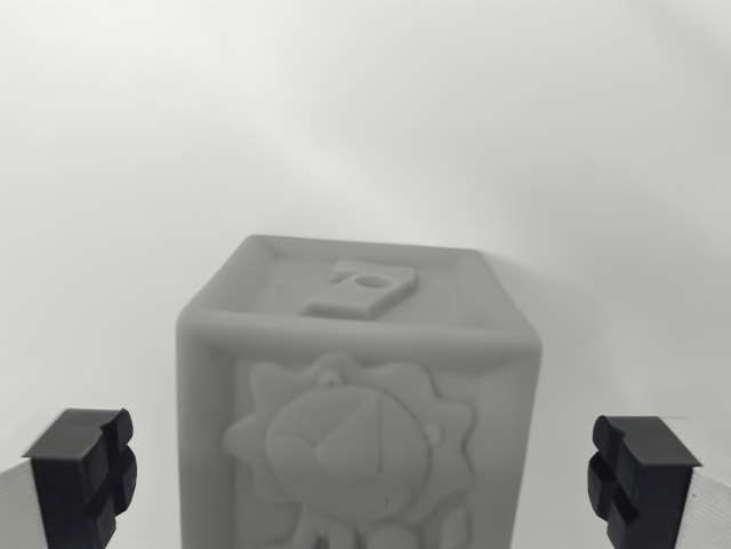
Distance, point column 484, row 180 to point column 631, row 195?
A: 33 mm B: 57 mm
A
Distance, point column 407, row 89 to point column 418, row 158? (in mm)
15 mm.
Distance, point column 374, row 173 to point column 134, row 419?
A: 85 mm B: 182 mm C: 40 mm D: 19 mm
A
